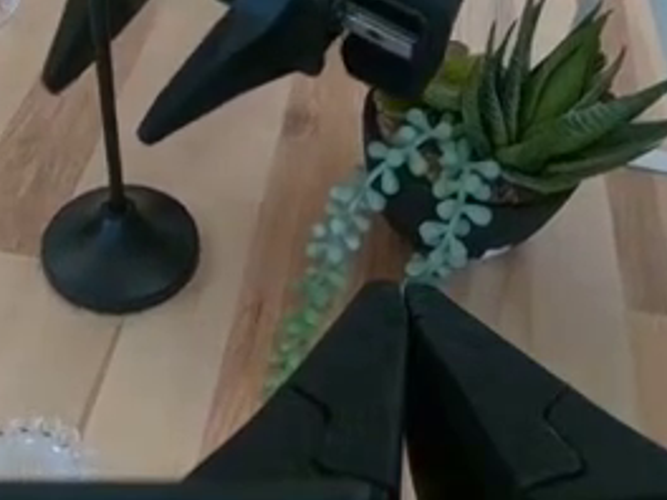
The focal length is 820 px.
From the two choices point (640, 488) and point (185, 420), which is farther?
point (185, 420)

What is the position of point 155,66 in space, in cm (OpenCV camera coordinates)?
(-9.8, -10.1, 44.3)

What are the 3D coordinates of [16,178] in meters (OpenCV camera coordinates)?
(-0.148, -0.034, 0.381)

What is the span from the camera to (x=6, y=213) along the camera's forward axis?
366 millimetres

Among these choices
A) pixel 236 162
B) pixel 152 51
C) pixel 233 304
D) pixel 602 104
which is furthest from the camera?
pixel 152 51

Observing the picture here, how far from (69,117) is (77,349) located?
0.448ft

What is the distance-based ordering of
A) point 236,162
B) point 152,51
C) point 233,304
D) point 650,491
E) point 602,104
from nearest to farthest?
point 650,491 < point 602,104 < point 233,304 < point 236,162 < point 152,51

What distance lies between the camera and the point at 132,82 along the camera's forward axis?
433mm

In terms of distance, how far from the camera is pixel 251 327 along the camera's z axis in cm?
34.8

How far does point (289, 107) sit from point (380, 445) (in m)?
0.385

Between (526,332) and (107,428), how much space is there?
180 millimetres

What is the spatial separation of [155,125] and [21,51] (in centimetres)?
20.4

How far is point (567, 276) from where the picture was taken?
39.0 centimetres

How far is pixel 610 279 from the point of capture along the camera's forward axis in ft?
1.286

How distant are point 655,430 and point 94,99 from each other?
1.004ft

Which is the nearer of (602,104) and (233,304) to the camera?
(602,104)

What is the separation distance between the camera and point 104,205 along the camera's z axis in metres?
0.352

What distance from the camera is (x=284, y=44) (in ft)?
0.918

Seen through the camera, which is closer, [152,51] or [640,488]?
[640,488]

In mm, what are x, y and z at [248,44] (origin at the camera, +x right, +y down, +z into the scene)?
(-29, -69, 272)

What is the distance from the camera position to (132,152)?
0.401 m

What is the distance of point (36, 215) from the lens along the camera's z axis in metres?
0.369

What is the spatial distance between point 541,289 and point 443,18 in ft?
0.508
